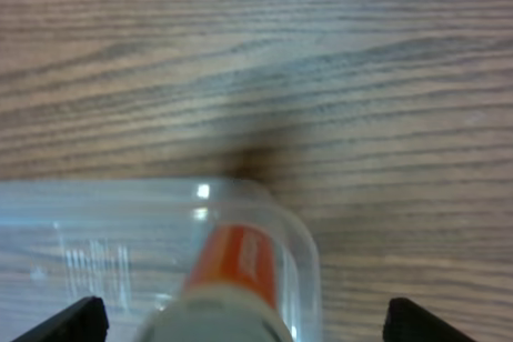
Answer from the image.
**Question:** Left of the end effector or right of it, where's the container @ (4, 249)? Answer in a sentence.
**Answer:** Relative to the gripper, the container @ (4, 249) is on the left.

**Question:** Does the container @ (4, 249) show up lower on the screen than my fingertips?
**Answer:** No.

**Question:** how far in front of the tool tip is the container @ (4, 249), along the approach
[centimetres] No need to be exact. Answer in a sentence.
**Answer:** Measured along the approach axis, the fingertips are short of the container @ (4, 249) by 12 cm.

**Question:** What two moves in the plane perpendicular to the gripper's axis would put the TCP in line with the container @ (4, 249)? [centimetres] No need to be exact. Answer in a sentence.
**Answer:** To center the container @ (4, 249) on the tool axis, the gripper moves 15 cm left and 6 cm down.

